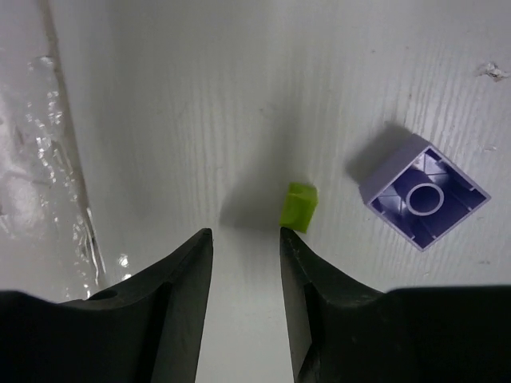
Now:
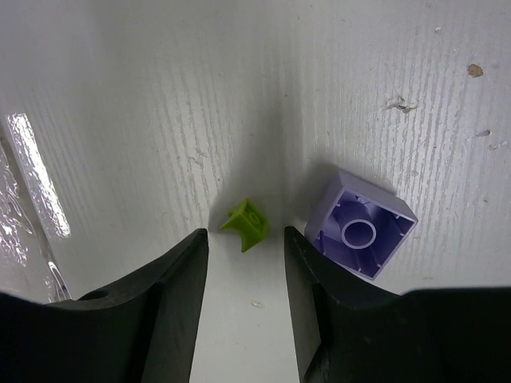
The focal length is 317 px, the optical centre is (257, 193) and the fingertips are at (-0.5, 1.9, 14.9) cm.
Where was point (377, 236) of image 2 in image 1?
[443, 204]
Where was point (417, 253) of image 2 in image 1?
[479, 234]
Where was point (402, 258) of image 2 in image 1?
[462, 236]
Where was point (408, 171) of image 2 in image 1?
[486, 145]
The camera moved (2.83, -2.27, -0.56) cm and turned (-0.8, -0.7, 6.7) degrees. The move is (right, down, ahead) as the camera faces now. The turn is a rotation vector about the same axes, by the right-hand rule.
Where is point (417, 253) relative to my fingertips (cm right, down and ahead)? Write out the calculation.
Same point in image 1: (479, 234)
Lens distortion: small
With the camera's turn undone = (479, 234) rotated by (0.8, 0.7, -6.7) degrees = (488, 203)
Shift in x = 488 − 417 = 71 px
Pixels from centre = 488 − 257 = 231 px
Depth = (focal length × move right − pixels from centre × move ahead) / shift = (317 × 2.83 − 231 × (-0.56)) / 71 = (897.11 − (-129.36)) / 71 = 1026.47 / 71 = 14.5 cm
Right of the camera = (x − centre x) × depth / focal length = (417 − 257) × 14.5 / 317 = 7.3 cm
Down from the camera = (y − centre y) × depth / focal length = (253 − 193) × 14.5 / 317 = 2.7 cm
From the fingertips = (right, down, depth) − fingertips = (7.3, 2.7, 14.5) − (-0.5, 1.9, 14.9) = (7.8, 0.8, -0.4) cm
Would closing now pinch that exact spot? no
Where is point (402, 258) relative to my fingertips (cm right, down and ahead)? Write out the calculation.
Same point in image 1: (462, 236)
Lens distortion: small
With the camera's turn undone = (462, 236) rotated by (0.8, 0.7, -6.7) degrees = (471, 207)
Shift in x = 471 − 402 = 69 px
Pixels from centre = 471 − 257 = 214 px
Depth = (focal length × move right − pixels from centre × move ahead) / shift = (317 × 2.83 − 214 × (-0.56)) / 69 = (897.11 − (-119.84)) / 69 = 1016.95 / 69 = 14.7 cm
Right of the camera = (x − centre x) × depth / focal length = (402 − 257) × 14.7 / 317 = 6.7 cm
Down from the camera = (y − centre y) × depth / focal length = (258 − 193) × 14.7 / 317 = 3.0 cm
From the fingertips = (right, down, depth) − fingertips = (6.7, 3.0, 14.7) − (-0.5, 1.9, 14.9) = (7.2, 1.1, -0.2) cm
Would closing now pinch that exact spot? no
